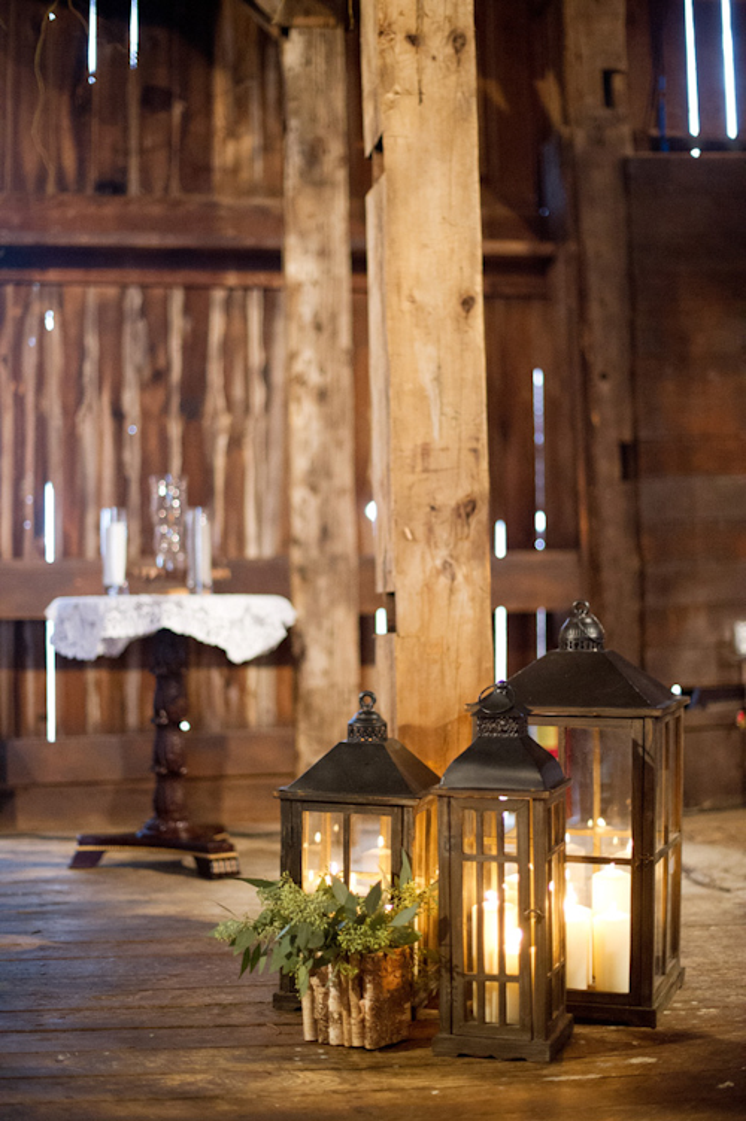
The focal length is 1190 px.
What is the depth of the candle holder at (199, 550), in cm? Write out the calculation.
Edge pixels: (198, 506), (200, 593)
Real size: about 28.5 cm
Size in the image = sqrt((200 - 198)^2 + (593 - 506)^2) = 87 px
Distance from the camera = focal length * real size / size in the image = 1190 * 28.5 / 87 = 389.8 cm
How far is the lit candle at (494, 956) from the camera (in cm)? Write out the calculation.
Edge pixels: (494, 890), (494, 1023)
Real size: about 24.3 cm
Size in the image = 1023 - 890 = 133 px
Distance from the camera = focal length * real size / size in the image = 1190 * 24.3 / 133 = 217.4 cm
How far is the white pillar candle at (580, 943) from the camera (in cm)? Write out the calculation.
Edge pixels: (572, 884), (574, 989)
Real size: about 20.9 cm
Size in the image = sqrt((574 - 572)^2 + (989 - 884)^2) = 105 px
Distance from the camera = focal length * real size / size in the image = 1190 * 20.9 / 105 = 236.9 cm
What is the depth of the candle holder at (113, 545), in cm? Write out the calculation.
Edge pixels: (113, 507), (113, 595)
Real size: about 28.8 cm
Size in the image = 595 - 507 = 88 px
Distance from the camera = focal length * real size / size in the image = 1190 * 28.8 / 88 = 389.5 cm
